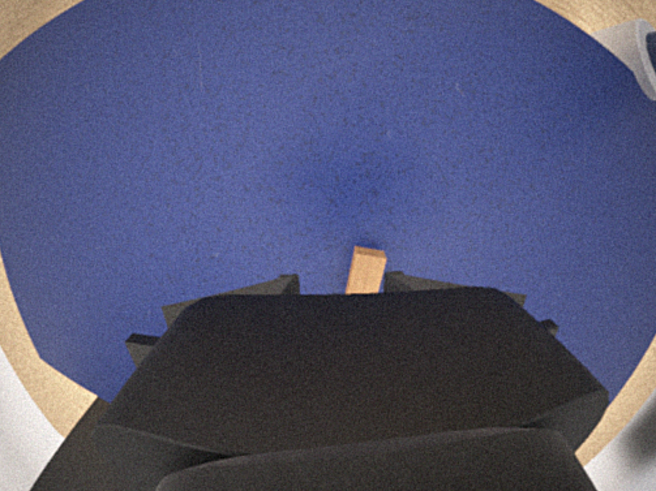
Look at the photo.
Q1. Looking at this photo, what's the depth of the block at 365,271 in cm? No need to be exact. Just the number.
A1. 17

Q2. The spot at pixel 159,292 is how far from the camera in cm? No need to be exact. Just the number.
A2. 20

Q3. how far away is the spot at pixel 326,253 from the camera in this shot
Give it in cm. No need to be exact. Just the number.
A3. 18

Q4. Report the point-to-point distance between the spot at pixel 326,253 and the block at 365,271. Give it in cm. No need to be exact. Just the number.
A4. 3

Q5. Judge whether the spot at pixel 387,214 lies more than 7.2 centimeters away from the camera.
A5. yes

Q6. I need to know: is the spot at pixel 226,158 nearer the camera than the spot at pixel 614,322 is?
A6. yes

